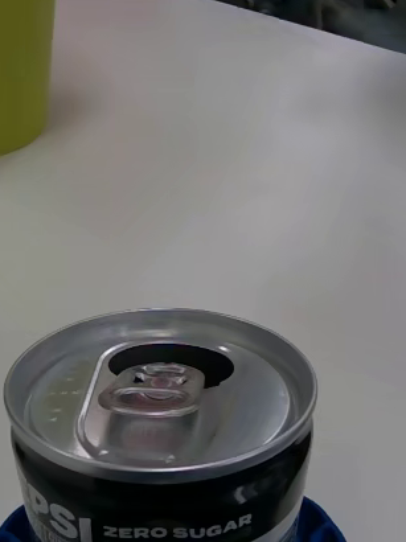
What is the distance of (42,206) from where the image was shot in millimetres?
357

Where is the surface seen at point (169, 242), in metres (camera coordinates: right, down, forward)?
(-0.023, -0.018, 0.355)

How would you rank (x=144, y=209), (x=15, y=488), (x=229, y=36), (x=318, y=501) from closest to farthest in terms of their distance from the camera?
(x=15, y=488)
(x=318, y=501)
(x=144, y=209)
(x=229, y=36)

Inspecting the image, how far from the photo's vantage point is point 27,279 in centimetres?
30.2

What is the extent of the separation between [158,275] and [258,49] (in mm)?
450

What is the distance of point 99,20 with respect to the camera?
2.123 ft

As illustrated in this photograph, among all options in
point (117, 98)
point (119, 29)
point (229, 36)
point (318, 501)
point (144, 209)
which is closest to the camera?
point (318, 501)

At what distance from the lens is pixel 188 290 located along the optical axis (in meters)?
0.323

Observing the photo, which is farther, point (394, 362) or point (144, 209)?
point (144, 209)

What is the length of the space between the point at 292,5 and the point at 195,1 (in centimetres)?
261.2

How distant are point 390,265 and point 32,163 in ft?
0.901

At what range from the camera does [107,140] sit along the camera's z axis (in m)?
0.440

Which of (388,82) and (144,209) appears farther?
(388,82)

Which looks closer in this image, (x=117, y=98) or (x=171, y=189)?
(x=171, y=189)

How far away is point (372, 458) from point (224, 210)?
0.681ft

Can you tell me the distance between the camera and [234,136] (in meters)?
0.488

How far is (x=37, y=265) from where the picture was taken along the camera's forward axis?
0.313m

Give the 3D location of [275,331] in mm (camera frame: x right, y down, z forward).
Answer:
(43, 36, 309)

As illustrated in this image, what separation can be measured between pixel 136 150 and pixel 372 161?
22.0cm

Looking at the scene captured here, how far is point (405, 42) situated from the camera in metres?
2.267

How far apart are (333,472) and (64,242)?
21.1 centimetres

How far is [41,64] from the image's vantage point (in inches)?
15.41

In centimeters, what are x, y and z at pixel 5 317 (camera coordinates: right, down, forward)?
(-10.8, 2.6, 27.6)
